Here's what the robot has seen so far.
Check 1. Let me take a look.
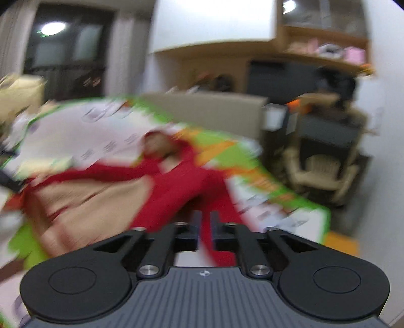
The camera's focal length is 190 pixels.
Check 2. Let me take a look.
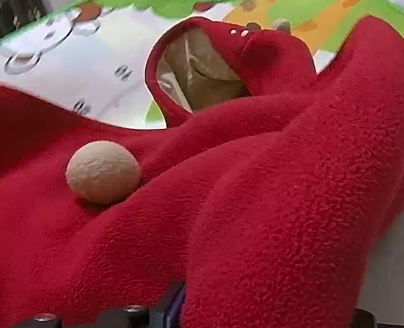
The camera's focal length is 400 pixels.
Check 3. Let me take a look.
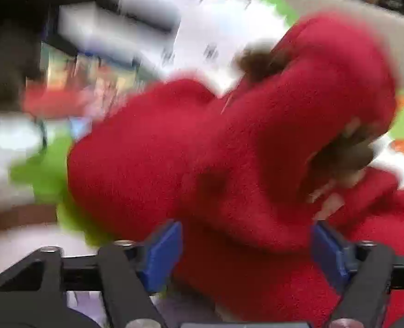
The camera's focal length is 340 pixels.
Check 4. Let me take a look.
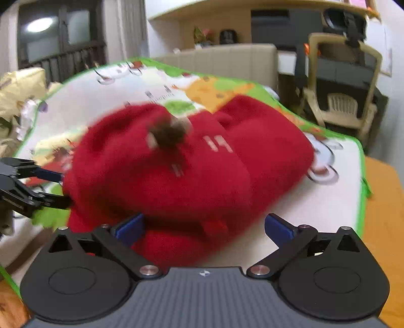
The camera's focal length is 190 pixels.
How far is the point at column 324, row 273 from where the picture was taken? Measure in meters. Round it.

0.05

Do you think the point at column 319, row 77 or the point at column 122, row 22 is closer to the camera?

point at column 319, row 77

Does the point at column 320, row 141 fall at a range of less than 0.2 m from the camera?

nope

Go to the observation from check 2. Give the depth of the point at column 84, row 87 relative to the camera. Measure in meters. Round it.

0.70

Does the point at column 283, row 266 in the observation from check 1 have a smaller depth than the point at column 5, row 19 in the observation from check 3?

yep

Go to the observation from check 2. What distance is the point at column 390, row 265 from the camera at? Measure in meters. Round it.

0.20

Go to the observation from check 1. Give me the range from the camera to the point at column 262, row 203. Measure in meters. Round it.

0.47

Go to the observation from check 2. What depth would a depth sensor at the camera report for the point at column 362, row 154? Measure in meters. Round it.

0.10

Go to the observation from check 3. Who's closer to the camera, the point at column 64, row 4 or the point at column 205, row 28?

point at column 64, row 4

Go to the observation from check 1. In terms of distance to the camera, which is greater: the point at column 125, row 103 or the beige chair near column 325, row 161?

beige chair near column 325, row 161

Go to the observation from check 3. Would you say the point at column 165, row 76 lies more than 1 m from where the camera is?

nope

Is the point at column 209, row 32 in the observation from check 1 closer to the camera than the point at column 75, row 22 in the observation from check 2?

nope

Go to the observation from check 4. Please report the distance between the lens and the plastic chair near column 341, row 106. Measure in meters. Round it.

0.83

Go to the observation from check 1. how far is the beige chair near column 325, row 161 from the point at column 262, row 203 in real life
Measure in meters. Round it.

0.76

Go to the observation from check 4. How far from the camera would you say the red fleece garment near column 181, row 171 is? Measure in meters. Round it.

0.14

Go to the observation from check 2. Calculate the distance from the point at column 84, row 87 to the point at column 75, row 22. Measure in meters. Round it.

0.19

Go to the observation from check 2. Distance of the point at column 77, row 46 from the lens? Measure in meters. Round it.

0.74

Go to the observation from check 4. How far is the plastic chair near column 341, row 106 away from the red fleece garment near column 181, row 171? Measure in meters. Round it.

1.12

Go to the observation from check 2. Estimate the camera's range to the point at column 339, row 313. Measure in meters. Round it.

0.08

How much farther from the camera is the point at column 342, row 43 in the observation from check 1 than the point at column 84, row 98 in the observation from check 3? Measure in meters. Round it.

0.67

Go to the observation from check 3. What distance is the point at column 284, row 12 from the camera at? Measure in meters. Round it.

0.91

